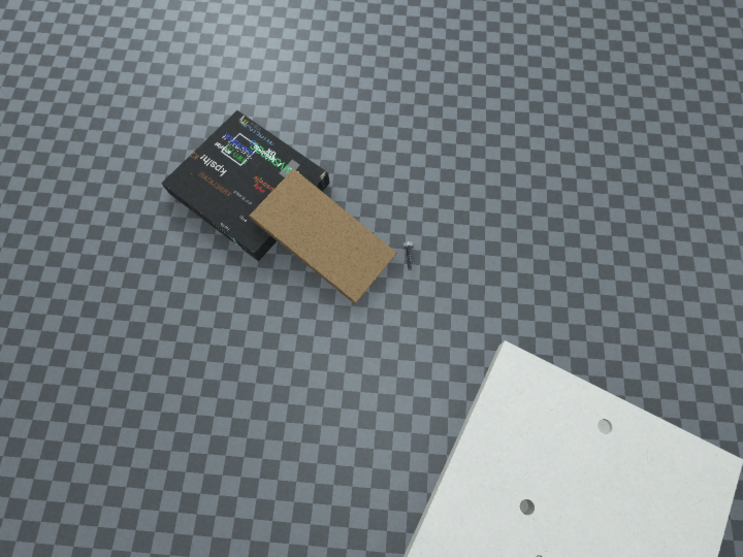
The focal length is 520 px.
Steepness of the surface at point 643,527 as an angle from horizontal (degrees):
0
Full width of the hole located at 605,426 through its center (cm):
0.9
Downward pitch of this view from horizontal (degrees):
70
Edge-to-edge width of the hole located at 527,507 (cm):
0.8
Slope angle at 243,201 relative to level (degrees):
0
